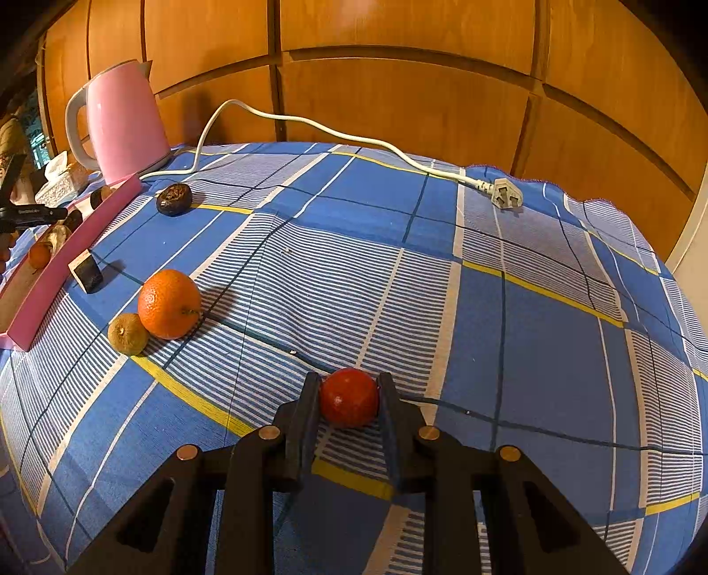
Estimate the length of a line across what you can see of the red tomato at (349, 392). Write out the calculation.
True size ≈ 2.5 cm
Opposite edges: (349, 367), (349, 427)
Size in the image = 427 - 367 = 60 px
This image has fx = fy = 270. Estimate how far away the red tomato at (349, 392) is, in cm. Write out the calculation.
Depth = focal length * true size / size in the image = 270 * 2.5 / 60 = 11.2 cm
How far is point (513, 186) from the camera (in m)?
0.228
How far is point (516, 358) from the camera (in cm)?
13.0
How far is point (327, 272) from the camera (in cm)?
17.2
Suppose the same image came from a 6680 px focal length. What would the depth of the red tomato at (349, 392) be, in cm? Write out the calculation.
Depth = focal length * true size / size in the image = 6680 * 2.5 / 60 = 278.3 cm
